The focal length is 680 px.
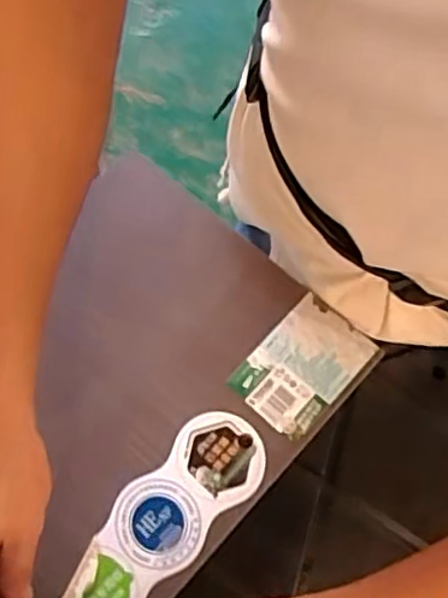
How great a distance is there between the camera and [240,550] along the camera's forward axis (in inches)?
18.90

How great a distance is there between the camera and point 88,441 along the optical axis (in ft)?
1.57

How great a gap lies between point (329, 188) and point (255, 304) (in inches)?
5.85

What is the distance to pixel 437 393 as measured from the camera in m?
0.53

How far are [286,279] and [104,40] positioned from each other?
241 millimetres

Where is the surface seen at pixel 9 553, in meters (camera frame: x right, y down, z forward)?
(-0.126, 0.149, 0.390)

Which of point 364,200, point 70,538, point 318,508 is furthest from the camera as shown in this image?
point 318,508

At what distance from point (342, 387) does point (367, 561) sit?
120mm

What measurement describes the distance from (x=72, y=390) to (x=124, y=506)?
0.293 feet

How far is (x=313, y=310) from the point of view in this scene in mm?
527

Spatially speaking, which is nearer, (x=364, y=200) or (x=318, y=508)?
(x=364, y=200)

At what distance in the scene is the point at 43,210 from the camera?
1.196 ft

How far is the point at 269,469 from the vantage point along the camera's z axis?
0.48 meters

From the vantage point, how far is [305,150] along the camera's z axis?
1.334 feet

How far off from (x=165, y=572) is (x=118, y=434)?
9.6 cm

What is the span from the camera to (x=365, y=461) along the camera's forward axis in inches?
20.18

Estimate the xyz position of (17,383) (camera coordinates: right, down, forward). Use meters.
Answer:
(-0.117, 0.048, 0.376)

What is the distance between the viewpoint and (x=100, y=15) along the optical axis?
346mm

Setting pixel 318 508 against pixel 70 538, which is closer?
pixel 70 538

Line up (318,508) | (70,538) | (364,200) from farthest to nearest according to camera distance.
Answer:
(318,508) → (70,538) → (364,200)

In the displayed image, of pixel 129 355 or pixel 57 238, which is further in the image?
pixel 129 355

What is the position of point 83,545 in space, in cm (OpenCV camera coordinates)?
(-9.5, 16.6, 45.5)

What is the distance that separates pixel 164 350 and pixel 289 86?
0.701 feet
